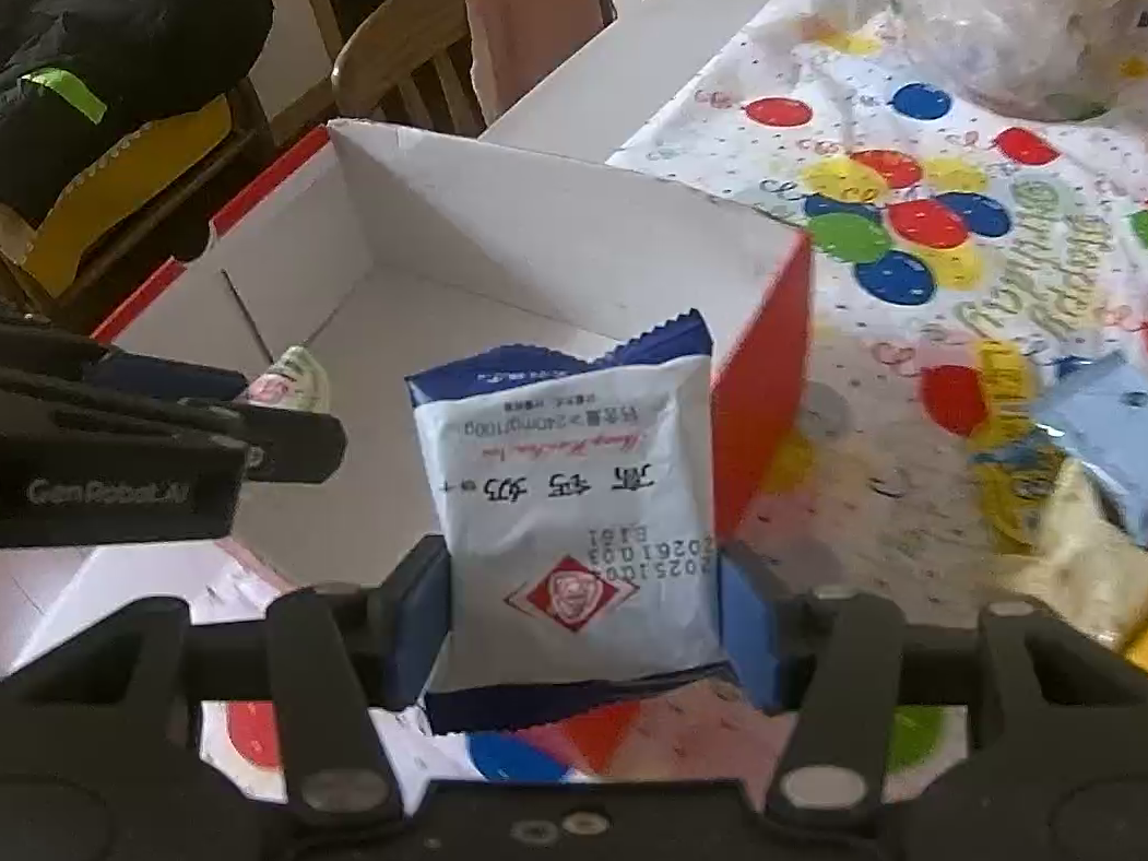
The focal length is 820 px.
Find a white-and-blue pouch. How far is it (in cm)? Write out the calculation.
Position in the image: (574, 486)
Edge pixels: (559, 352), (580, 713)
Size in pixels = sqrt((580 - 559)^2 + (713 - 352)^2) = 362 px
True size ≈ 6.5 cm
Depth = focal length * true size / size in pixels = 820 * 6.5 / 362 = 14.7 cm
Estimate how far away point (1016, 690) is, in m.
0.067
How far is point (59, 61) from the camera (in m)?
1.336
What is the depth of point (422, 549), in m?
0.134
